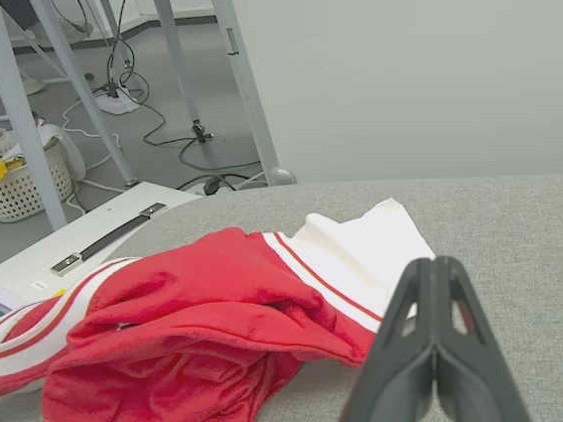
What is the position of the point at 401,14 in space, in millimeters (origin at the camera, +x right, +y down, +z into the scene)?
(136, -227, 553)

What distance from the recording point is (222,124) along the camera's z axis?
1533mm

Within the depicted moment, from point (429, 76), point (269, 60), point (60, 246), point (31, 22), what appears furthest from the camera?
point (31, 22)

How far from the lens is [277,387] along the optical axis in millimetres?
266

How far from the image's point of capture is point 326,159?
705 mm

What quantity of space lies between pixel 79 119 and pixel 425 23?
4.883 feet

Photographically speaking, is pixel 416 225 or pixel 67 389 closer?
pixel 67 389

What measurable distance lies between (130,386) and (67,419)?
0.03m

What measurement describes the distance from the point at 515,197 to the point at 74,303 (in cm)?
30.7

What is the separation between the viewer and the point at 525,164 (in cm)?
58.5

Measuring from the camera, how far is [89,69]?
2.21m

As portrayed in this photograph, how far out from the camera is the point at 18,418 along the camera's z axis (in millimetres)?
314

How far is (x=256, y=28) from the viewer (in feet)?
2.09

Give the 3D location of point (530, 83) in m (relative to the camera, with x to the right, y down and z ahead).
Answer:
(0.289, -0.154, 0.530)

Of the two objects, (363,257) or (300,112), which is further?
(300,112)

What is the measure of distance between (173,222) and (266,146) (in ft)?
0.92

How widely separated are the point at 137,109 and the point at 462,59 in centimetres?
141.3

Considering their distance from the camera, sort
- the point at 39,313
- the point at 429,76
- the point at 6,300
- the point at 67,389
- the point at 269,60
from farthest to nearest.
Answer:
the point at 6,300, the point at 269,60, the point at 429,76, the point at 39,313, the point at 67,389

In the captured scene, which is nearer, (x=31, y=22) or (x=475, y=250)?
(x=475, y=250)

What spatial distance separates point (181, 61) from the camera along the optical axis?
144.8cm

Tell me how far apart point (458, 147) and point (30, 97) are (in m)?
1.94

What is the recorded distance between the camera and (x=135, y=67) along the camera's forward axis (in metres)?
2.25

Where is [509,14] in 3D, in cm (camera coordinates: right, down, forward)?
(24.7, -22.0, 50.2)
